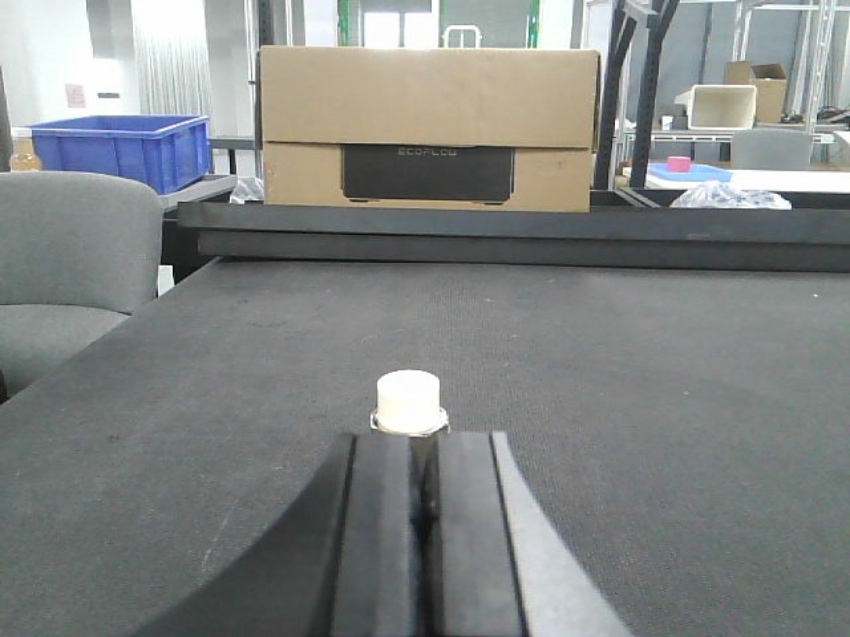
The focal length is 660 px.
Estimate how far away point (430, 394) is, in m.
0.329
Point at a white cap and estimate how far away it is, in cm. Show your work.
Position in the image: (408, 396)
Opposite edges: (375, 398), (441, 406)
Size in pixels = √((441 − 375)² + (406 − 398)²) = 66 px
True size ≈ 3.4 cm
Depth = focal length × true size / size in pixels = 660 × 3.4 / 66 = 34.0 cm
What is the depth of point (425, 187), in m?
0.896
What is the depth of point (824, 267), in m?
0.888
